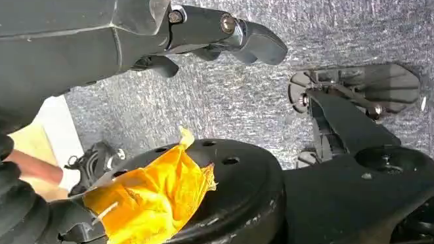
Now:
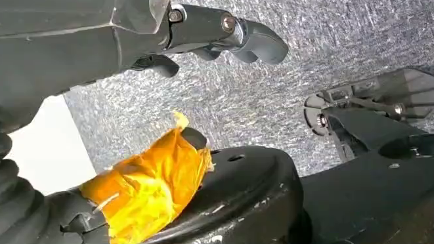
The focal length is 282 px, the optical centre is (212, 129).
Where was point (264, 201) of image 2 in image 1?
[255, 218]
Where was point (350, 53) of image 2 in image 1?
[345, 37]
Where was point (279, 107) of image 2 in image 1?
[265, 78]
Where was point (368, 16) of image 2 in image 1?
[371, 2]
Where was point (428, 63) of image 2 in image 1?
[414, 62]
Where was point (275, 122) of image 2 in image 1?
[258, 92]
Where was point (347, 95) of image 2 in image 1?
[332, 79]
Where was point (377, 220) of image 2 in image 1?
[345, 234]
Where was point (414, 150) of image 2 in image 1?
[385, 159]
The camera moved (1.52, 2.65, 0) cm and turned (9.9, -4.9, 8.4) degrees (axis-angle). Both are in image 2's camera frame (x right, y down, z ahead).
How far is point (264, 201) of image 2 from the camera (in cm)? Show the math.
Match in image 1: (255, 218)
Lens distortion: small
Without the rotation = (255, 218) rotated by (-9.9, 4.9, -8.4) degrees = (302, 267)
Disparity in y = 267 - 201 = 66 px
Pixels from centre = 267 - 129 = 138 px
Depth = (focal length × move down - pixels from centre × move ahead) / disparity = (282 × 2.65 - 138 × 0) / 66 = (747.3 - 0) / 66 = 747.3 / 66 = 11.3 cm
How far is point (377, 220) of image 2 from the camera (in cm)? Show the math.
Match in image 1: (345, 234)
Lens distortion: small
Without the rotation = (345, 234) rotated by (-9.9, 4.9, -8.4) degrees = (408, 275)
Disparity in y = 275 - 220 = 55 px
Pixels from centre = 275 - 129 = 146 px
Depth = (focal length × move down - pixels from centre × move ahead) / disparity = (282 × 2.65 - 146 × 0) / 55 = (747.3 - 0) / 55 = 747.3 / 55 = 13.6 cm
